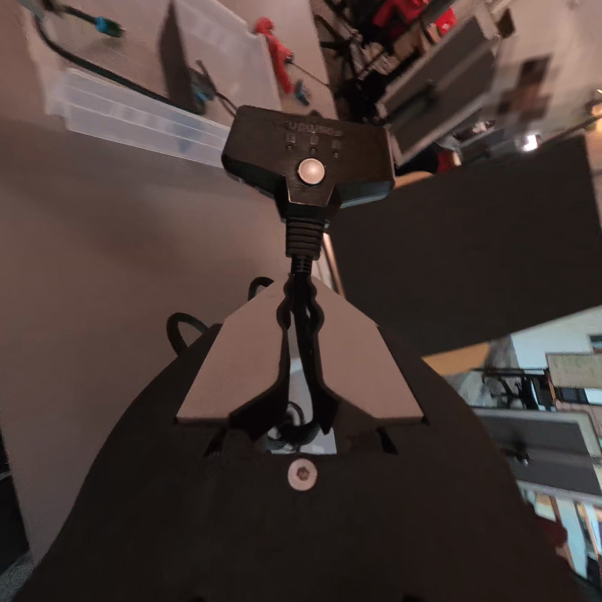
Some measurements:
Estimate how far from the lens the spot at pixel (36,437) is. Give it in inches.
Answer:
9.7 inches
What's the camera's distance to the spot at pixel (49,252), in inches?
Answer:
11.0 inches
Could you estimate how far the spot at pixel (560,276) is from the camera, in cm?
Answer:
41.4 centimetres
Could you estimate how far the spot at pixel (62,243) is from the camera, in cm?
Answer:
28.8 centimetres
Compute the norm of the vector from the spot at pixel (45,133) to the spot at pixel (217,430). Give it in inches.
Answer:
16.9 inches
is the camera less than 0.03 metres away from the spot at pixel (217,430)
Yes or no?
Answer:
no
